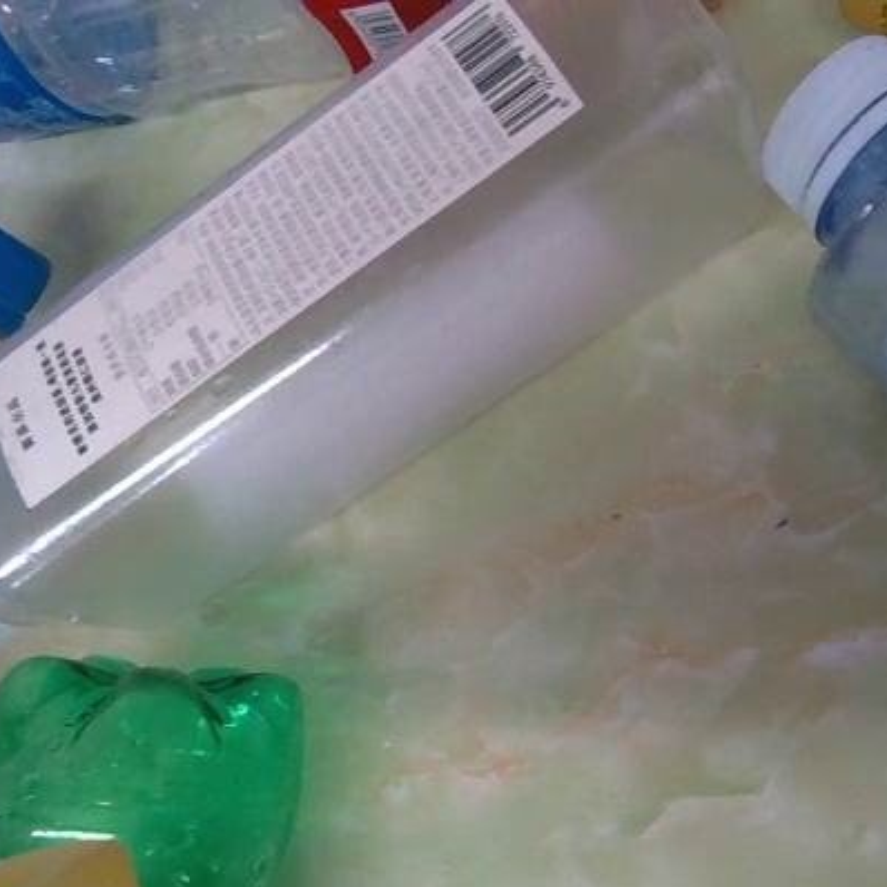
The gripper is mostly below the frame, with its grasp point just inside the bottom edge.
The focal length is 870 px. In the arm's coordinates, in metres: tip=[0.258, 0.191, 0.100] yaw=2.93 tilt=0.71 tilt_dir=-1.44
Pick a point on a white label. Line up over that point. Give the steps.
White label: at (464, 101)
Going straight down, the gripper lands at: (689, 807)
Offset right in the image ~ -0.023 m
Offset up in the image ~ 0.124 m
Image right, in the arm's axes = (cos(yaw), sin(yaw)) = (cos(2.93), sin(2.93)) = (-0.978, 0.210)
Image up, in the arm's axes = (-sin(yaw), cos(yaw)) = (-0.210, -0.978)
Move = offset right * image right + offset up * image up = -0.023 * (-0.978, 0.210) + 0.124 * (-0.210, -0.978) = (-0.004, -0.126) m
New position = tip + move = (0.258, 0.191) + (-0.004, -0.126) = (0.254, 0.065) m
Distance to move = sqrt((-0.004)**2 + (-0.126)**2) = 0.126 m
Already lined up (within 0.02 m)? 0.126 >= 0.02, so no
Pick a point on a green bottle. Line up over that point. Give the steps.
Green bottle: at (172, 763)
Going straight down, the gripper lands at: (689, 807)
Offset right in the image ~ -0.085 m
Offset up in the image ~ 0.011 m
Image right, in the arm's axes = (cos(yaw), sin(yaw)) = (cos(2.93), sin(2.93)) = (-0.978, 0.210)
Image up, in the arm's axes = (-sin(yaw), cos(yaw)) = (-0.210, -0.978)
Move = offset right * image right + offset up * image up = -0.085 * (-0.978, 0.210) + 0.011 * (-0.210, -0.978) = (0.081, -0.029) m
New position = tip + move = (0.258, 0.191) + (0.081, -0.029) = (0.339, 0.162) m
Distance to move = sqrt(0.081**2 + (-0.029)**2) = 0.086 m
Already lined up (within 0.02 m)? 0.086 >= 0.02, so no
